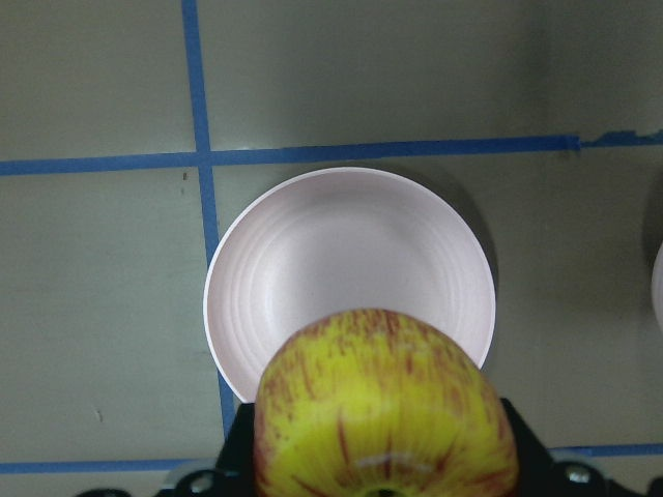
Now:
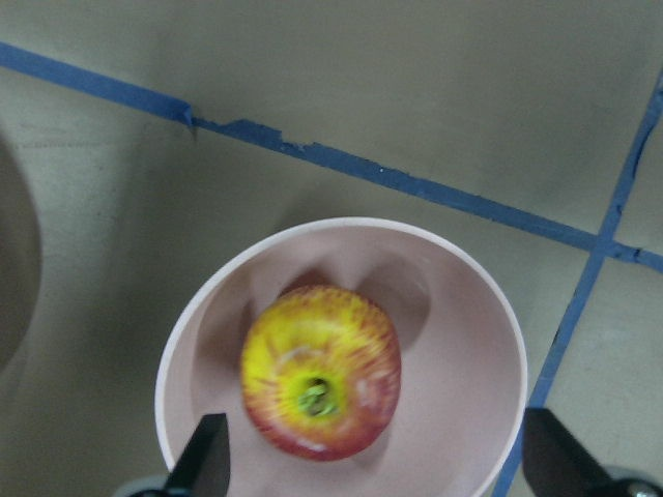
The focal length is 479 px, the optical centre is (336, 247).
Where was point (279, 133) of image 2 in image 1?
[634, 132]
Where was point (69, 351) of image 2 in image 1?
[525, 325]
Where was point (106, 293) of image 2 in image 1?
[540, 279]
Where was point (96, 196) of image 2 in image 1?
[522, 217]
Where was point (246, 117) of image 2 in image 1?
[609, 130]
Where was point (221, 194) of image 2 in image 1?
[603, 188]
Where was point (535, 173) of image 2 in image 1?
out of view
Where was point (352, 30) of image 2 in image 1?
out of view
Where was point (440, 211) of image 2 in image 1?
out of view
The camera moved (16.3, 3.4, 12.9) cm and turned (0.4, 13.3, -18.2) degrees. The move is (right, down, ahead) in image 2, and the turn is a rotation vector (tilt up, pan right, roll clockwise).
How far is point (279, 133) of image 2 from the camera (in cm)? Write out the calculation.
Same point in image 1: (634, 132)
Lens distortion: small
Corrected for the turn = (634, 132) rotated by (-0.4, -13.3, 18.2) degrees = (516, 219)
Disparity in x = 516 - 279 = 237 px
Pixels from centre = 516 - 336 = 180 px
Depth = (focal length * move right - pixels from centre * move ahead) / disparity = (479 * 16.3 - 180 * 12.9) / 237 = (7807.7 - 2322) / 237 = 5485.7 / 237 = 23.1 cm
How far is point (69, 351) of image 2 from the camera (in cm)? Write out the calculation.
Same point in image 1: (525, 325)
Lens distortion: small
Corrected for the turn = (525, 325) rotated by (-0.4, -13.3, 18.2) degrees = (375, 359)
Disparity in x = 375 - 69 = 306 px
Pixels from centre = 375 - 336 = 39 px
Depth = (focal length * move right - pixels from centre * move ahead) / disparity = (479 * 16.3 - 39 * 12.9) / 306 = (7807.7 - 503.1) / 306 = 7304.6 / 306 = 23.9 cm
